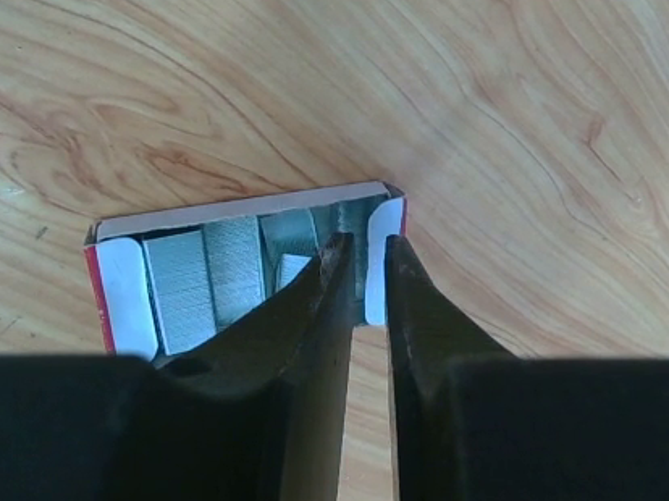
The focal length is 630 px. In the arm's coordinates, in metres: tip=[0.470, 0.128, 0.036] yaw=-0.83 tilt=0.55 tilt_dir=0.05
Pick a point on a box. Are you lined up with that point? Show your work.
Box: pixel (180, 273)
Spot straight below the gripper: (355, 228)
Error right in the image ≈ -0.042 m
Error up in the image ≈ -0.002 m
Image right, in the arm's axes = (cos(yaw), sin(yaw)) = (cos(-0.83), sin(-0.83)) = (0.675, -0.738)
Image up, in the arm's axes = (-sin(yaw), cos(yaw)) = (0.738, 0.675)
Move = error right × image right + error up × image up = -0.042 × (0.675, -0.738) + (-0.002) × (0.738, 0.675) = (-0.030, 0.030) m
Goal = tip + move = (0.470, 0.128) + (-0.030, 0.030) = (0.440, 0.158) m
Length of the move = √((-0.030)² + 0.030²) = 0.042 m
Lined up (within 0.02 m)? 0.042 ≥ 0.02, so no
